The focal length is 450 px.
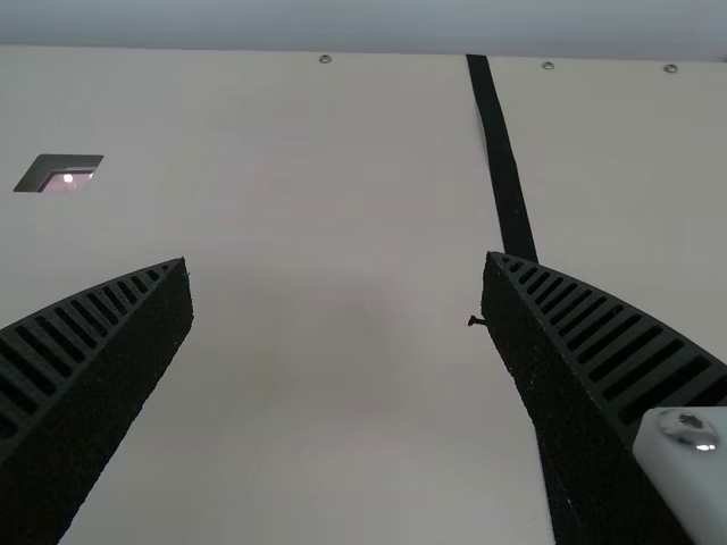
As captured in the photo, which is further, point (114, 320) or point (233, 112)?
point (233, 112)

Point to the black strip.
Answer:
(504, 158)

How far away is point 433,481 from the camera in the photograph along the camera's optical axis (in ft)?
0.829

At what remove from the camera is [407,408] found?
0.278 m

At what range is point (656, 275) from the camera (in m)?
0.341

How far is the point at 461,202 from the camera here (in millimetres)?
386

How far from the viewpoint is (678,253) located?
35.5 centimetres

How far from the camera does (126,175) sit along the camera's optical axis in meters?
0.407

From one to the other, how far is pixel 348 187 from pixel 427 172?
0.249 ft

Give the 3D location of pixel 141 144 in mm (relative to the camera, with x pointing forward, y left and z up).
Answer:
(433, 218, 124)

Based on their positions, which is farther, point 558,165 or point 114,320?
point 558,165

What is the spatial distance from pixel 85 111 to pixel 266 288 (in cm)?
31.6

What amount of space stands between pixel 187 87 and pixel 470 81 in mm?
317

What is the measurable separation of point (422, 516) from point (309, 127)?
35.8 centimetres

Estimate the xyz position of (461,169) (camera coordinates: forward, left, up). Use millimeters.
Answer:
(412, -90, 95)

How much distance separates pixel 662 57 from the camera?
0.565m

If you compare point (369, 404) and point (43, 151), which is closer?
point (369, 404)

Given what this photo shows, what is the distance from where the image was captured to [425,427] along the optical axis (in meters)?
0.271
